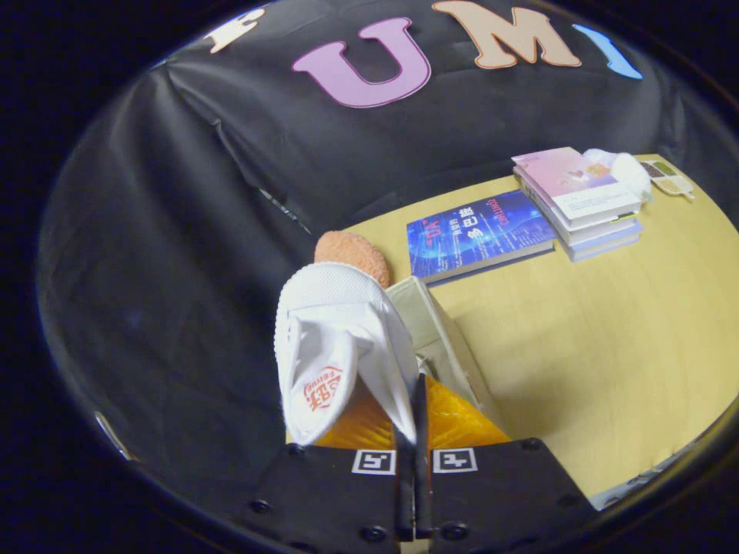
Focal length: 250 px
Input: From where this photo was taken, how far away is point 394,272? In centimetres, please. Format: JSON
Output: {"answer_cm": 50.7}
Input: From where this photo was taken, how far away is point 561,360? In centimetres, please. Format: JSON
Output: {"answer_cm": 24.7}
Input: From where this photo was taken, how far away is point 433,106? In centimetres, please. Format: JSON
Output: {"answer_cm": 47.9}
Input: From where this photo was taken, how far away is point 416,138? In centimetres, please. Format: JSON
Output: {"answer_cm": 57.3}
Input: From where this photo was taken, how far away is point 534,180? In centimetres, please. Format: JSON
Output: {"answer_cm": 34.6}
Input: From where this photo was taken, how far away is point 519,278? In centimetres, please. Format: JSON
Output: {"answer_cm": 35.2}
